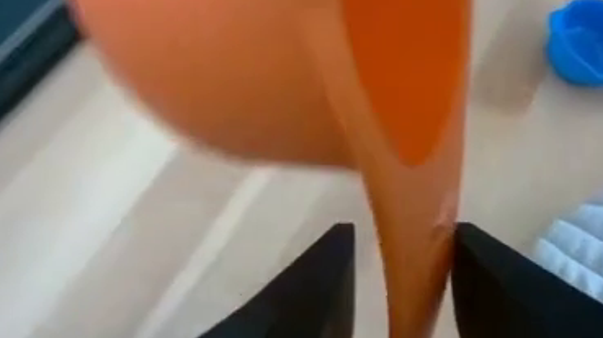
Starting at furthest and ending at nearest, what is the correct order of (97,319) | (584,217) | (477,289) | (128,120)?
(128,120) → (97,319) → (584,217) → (477,289)

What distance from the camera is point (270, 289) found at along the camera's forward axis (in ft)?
0.249

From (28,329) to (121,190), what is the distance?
90 mm

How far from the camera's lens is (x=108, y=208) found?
332 mm

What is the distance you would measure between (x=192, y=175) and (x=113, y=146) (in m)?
0.053

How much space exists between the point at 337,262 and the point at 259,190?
260 mm

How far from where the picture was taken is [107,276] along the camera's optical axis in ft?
1.044

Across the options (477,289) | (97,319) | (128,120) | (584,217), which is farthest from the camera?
(128,120)

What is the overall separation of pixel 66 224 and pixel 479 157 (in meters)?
0.269

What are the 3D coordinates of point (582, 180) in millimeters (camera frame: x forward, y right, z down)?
(363, 202, 8)

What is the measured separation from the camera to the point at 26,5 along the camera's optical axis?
0.367m

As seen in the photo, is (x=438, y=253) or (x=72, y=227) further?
(x=72, y=227)

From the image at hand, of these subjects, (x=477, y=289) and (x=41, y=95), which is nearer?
(x=477, y=289)

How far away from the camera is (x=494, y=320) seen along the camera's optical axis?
0.258ft

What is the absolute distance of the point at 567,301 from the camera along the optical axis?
69mm

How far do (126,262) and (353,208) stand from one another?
141 millimetres

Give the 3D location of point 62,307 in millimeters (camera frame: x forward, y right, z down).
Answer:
(311, -132, 77)

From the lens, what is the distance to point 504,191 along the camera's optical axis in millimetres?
355

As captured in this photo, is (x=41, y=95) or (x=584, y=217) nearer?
(x=584, y=217)

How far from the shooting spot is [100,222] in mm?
328

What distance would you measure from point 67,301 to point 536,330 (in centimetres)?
30.0

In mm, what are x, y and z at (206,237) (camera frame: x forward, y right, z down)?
(330, -57, 41)

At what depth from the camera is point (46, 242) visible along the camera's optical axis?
32.2cm
